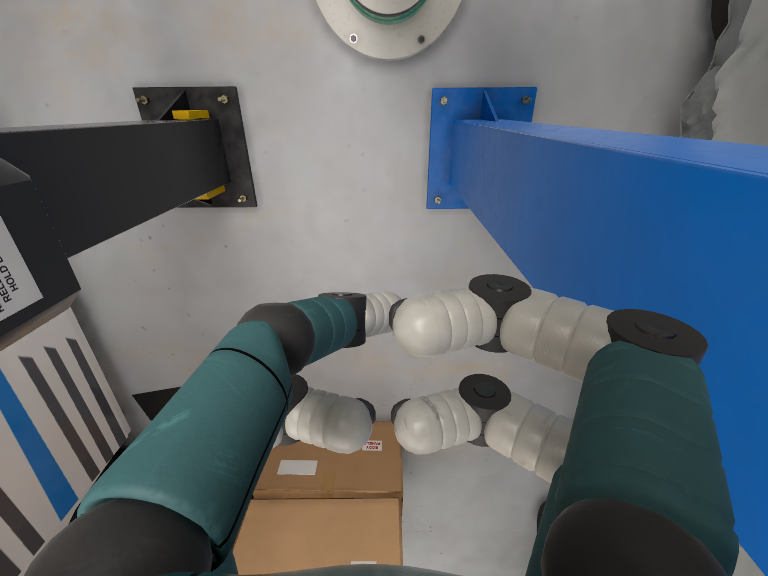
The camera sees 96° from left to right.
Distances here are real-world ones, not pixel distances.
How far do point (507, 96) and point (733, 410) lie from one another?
123.7cm

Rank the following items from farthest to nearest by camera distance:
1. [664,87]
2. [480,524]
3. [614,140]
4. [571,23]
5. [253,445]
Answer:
[480,524] > [664,87] > [571,23] > [614,140] > [253,445]

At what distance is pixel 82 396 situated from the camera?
154.8 centimetres

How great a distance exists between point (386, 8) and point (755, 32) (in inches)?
35.65

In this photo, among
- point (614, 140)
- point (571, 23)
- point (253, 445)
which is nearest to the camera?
point (253, 445)

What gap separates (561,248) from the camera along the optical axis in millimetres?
465

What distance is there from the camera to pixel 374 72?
1187 mm

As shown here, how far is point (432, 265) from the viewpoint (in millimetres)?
1515

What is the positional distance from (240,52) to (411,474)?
2296mm

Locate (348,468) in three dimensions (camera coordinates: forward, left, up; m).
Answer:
(1.689, 0.173, -0.878)

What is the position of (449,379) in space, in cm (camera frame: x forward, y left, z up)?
(181.2, -34.2, -47.8)

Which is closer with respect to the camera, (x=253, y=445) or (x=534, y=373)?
(x=253, y=445)

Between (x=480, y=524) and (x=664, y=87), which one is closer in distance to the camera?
(x=664, y=87)

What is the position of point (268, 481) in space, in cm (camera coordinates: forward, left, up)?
(162.6, 54.1, -90.7)

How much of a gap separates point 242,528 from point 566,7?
2.29 m

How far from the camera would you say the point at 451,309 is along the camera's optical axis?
0.280 ft

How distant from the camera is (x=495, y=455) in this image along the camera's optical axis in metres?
2.08

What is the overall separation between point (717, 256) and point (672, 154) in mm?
125

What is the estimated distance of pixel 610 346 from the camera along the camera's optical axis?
0.233ft

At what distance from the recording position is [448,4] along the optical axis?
3.489 feet

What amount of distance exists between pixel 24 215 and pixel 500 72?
130.3cm

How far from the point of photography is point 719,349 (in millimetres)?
243

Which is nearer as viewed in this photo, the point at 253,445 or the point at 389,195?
the point at 253,445
